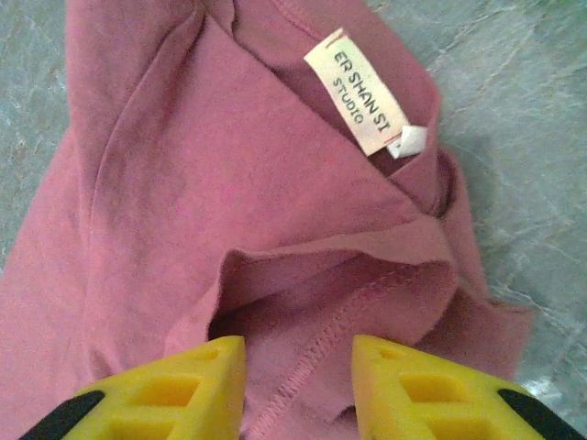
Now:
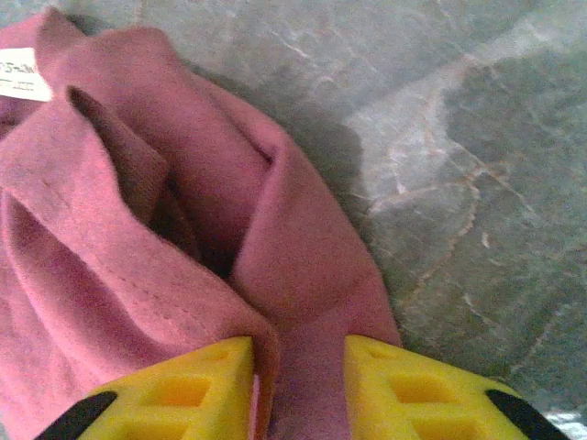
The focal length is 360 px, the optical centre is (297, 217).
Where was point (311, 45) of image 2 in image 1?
out of view
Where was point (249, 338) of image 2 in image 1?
on the gripper
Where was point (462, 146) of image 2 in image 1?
out of view
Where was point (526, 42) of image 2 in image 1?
out of view
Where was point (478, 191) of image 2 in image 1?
out of view
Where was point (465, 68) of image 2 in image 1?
out of view
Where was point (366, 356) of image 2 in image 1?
on the gripper
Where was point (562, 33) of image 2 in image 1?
out of view
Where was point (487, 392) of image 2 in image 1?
on the gripper
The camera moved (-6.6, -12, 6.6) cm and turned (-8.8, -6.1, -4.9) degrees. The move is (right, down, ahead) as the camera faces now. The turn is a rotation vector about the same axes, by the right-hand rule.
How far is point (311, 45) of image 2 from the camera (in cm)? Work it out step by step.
Same point in image 1: out of view, so can't triangulate
Depth by eye ~ 8.2 cm
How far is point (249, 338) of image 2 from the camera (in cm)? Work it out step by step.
Same point in image 1: it moves with the camera, so can't triangulate
Depth by eye ~ 8.7 cm
